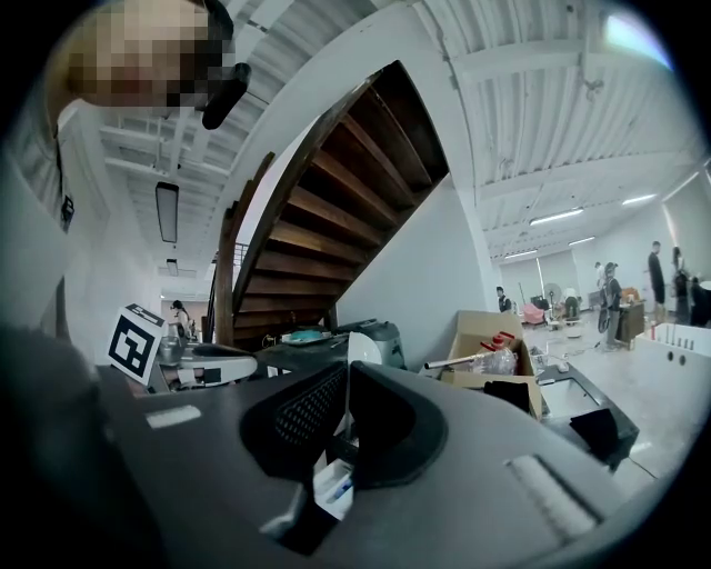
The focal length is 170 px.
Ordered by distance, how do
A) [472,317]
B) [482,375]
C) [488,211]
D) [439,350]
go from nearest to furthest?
[482,375] → [472,317] → [439,350] → [488,211]

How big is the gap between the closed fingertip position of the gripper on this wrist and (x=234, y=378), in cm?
17.6

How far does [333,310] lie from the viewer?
2290 mm

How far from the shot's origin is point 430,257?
1571 millimetres

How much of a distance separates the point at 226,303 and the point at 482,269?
240.8cm

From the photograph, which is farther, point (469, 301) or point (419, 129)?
point (469, 301)

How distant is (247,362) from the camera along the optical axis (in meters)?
0.188

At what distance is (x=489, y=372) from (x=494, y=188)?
2.180 m

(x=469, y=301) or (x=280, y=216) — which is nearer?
(x=280, y=216)

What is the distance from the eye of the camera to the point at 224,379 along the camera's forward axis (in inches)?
6.39

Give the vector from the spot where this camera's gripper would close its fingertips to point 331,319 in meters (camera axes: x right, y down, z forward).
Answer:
(-0.275, 0.510, 2.171)

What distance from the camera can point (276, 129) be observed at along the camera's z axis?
779 mm

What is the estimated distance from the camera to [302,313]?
6.803 ft

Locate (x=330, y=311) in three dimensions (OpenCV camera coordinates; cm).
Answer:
(-29.9, 45.9, 230.3)

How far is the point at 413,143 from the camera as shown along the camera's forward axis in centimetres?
112.8

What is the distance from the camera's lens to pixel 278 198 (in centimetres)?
91.3

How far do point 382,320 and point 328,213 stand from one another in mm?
1252

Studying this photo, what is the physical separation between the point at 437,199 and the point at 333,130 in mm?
1254

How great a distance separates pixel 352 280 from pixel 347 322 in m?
0.556

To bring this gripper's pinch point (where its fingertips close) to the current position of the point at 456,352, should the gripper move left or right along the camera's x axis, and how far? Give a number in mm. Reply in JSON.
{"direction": "right", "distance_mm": 750}

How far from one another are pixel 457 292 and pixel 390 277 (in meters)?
0.697

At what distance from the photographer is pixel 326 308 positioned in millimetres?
2223

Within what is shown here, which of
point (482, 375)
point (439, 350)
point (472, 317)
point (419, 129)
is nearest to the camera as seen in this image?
point (482, 375)

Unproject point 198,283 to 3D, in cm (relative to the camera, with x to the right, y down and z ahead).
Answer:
(-387.3, 12.9, 336.4)

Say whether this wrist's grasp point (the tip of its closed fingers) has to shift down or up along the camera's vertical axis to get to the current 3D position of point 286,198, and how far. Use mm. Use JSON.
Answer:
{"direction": "up", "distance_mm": 528}

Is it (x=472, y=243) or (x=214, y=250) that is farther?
(x=214, y=250)

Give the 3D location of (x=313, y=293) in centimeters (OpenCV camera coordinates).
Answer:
(-41.9, 16.6, 181.2)
